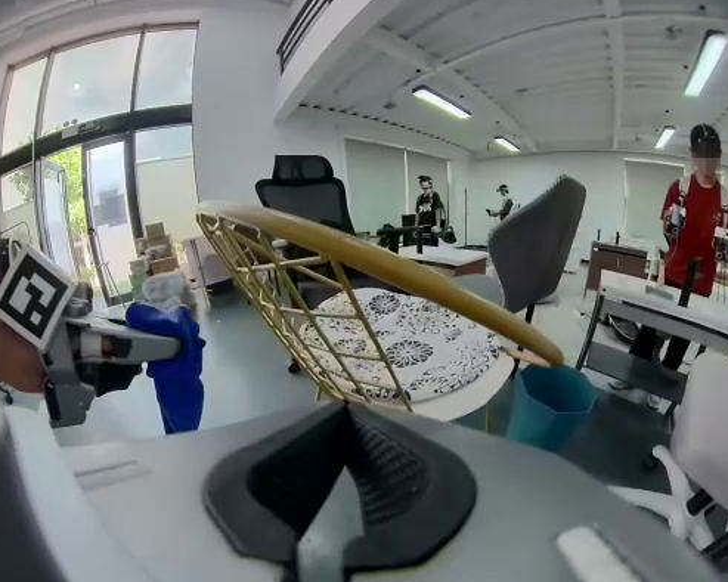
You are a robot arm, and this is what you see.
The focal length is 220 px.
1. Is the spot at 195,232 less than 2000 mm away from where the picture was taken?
No.
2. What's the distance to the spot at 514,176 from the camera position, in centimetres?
439 cm.
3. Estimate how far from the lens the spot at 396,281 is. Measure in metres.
0.10 m.
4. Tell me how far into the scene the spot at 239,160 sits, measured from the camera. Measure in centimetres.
261 cm.
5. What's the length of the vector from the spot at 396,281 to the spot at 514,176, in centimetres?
615 cm.
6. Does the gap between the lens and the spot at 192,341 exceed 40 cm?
No.
